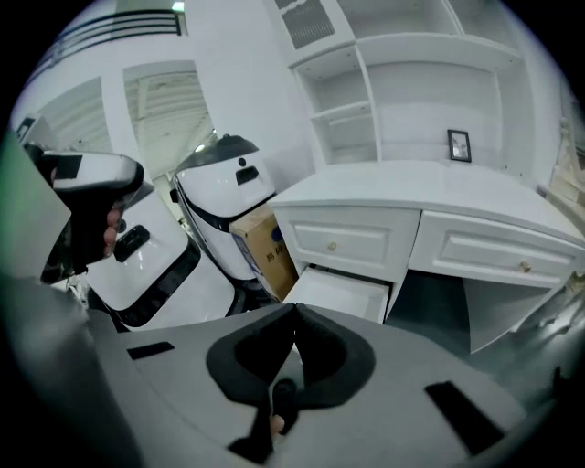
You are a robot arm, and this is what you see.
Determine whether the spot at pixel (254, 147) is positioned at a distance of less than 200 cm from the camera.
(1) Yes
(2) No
1
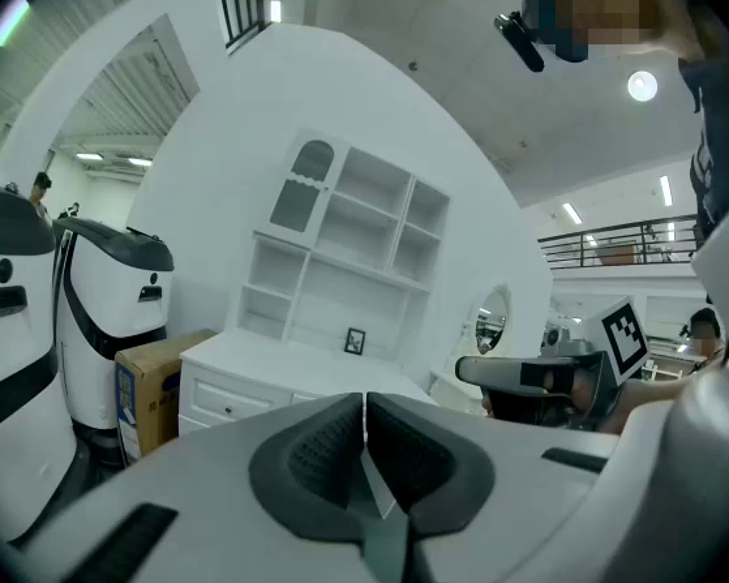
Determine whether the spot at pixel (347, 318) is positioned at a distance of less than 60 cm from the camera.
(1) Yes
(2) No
2
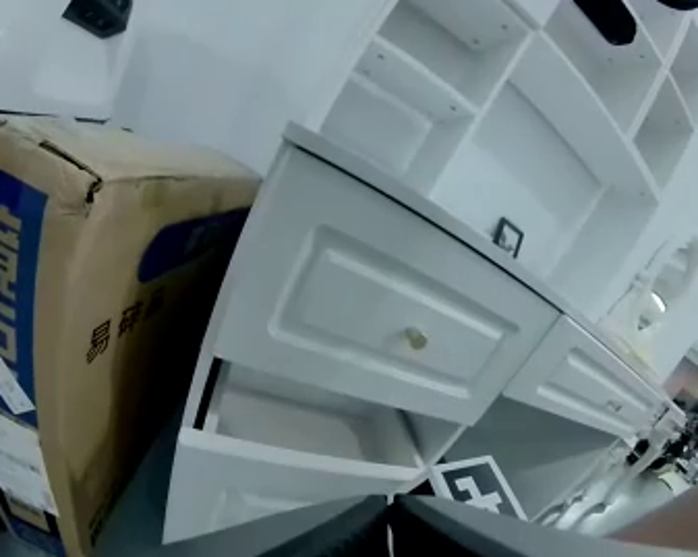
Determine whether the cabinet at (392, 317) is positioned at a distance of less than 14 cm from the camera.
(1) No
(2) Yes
1
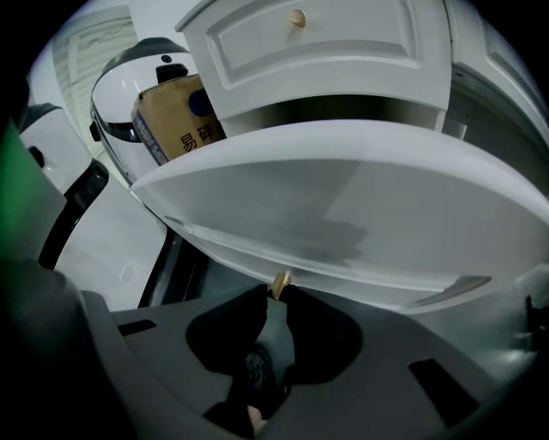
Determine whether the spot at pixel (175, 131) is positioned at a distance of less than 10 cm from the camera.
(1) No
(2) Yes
1
